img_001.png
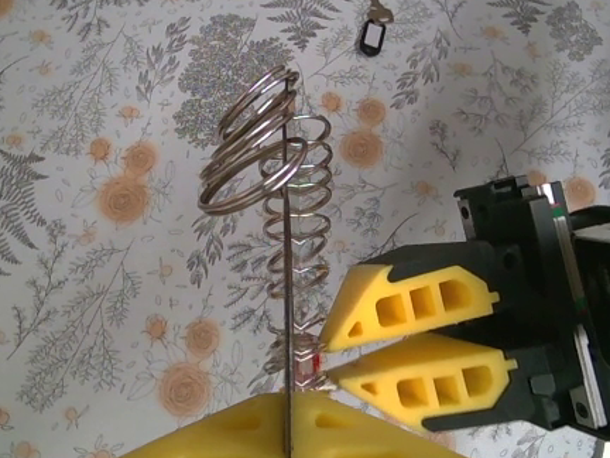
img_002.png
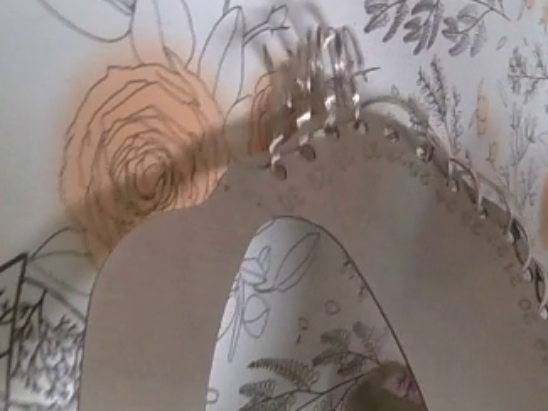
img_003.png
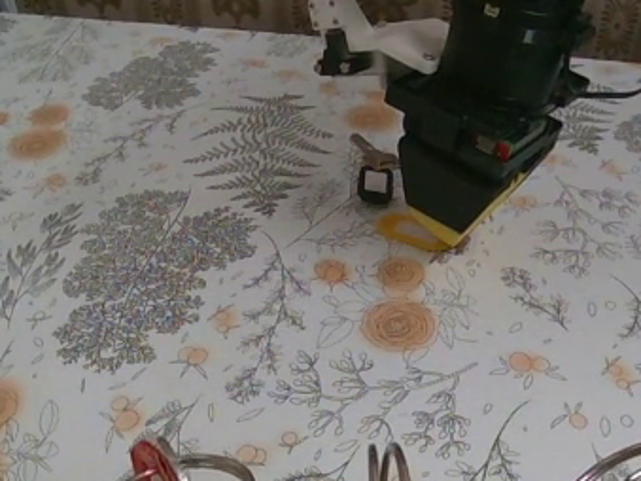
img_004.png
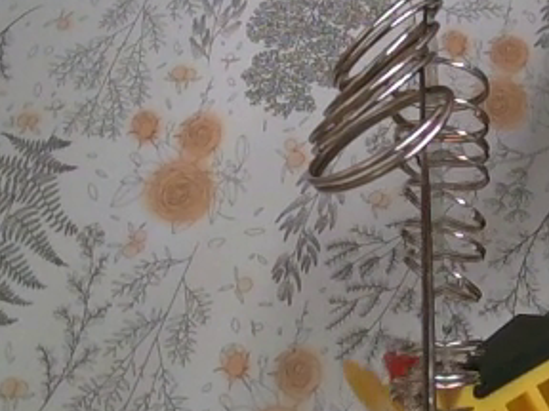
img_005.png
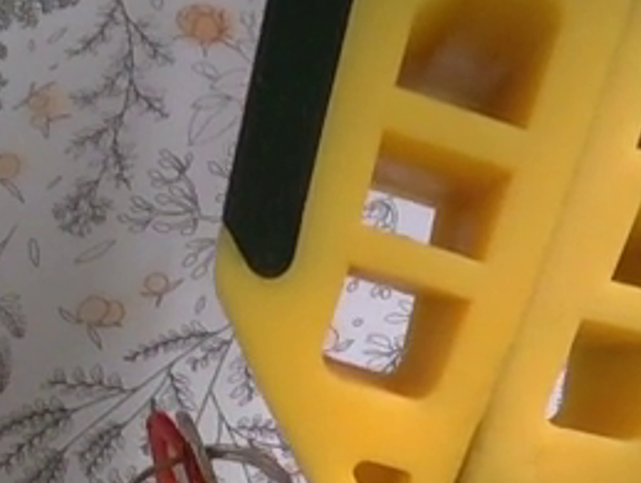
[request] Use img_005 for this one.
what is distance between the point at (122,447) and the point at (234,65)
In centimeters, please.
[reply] 15.3 cm
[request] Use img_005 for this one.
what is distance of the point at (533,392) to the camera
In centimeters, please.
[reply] 7.9 cm
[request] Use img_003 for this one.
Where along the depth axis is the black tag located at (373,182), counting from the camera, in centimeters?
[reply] 48.2 cm
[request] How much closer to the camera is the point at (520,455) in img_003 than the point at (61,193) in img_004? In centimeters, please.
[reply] 20.5 cm
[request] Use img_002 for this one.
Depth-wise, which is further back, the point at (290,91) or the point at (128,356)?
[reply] the point at (290,91)
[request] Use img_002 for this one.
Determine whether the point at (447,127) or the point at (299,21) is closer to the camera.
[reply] the point at (299,21)
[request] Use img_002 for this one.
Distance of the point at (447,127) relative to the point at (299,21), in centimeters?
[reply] 8.7 cm
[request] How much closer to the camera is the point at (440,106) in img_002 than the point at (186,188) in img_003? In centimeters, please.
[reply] 27.3 cm
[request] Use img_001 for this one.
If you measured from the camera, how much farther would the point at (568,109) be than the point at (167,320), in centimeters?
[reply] 9.2 cm
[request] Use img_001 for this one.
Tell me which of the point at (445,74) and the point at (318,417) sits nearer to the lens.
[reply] the point at (318,417)
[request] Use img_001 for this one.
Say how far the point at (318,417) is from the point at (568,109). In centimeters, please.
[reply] 54.1 cm
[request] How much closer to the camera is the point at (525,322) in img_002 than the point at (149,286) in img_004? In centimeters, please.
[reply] 33.5 cm
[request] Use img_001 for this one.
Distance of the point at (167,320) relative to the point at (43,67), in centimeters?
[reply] 28.4 cm
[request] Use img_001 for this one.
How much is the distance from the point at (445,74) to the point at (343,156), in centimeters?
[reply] 13.9 cm
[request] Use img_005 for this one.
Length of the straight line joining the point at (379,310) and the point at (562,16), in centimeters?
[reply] 23.0 cm
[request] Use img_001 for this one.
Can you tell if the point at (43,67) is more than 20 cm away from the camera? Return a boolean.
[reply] true
